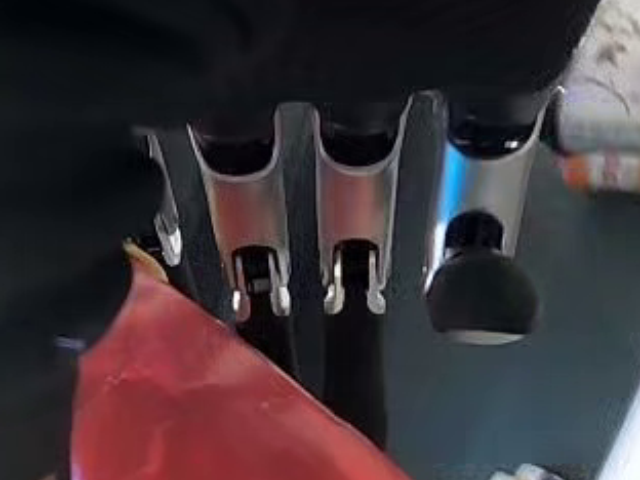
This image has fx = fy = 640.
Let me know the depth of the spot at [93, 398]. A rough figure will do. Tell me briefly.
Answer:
The camera is 10 cm from the spot at [93, 398].
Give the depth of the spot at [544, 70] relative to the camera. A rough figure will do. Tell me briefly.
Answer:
8 cm from the camera.
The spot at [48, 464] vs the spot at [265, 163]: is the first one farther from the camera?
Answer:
Nope.
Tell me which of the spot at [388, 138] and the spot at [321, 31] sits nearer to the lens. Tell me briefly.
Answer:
The spot at [321, 31] sits closer.
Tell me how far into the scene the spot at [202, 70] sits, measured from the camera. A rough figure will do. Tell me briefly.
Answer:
Depth: 7 cm.
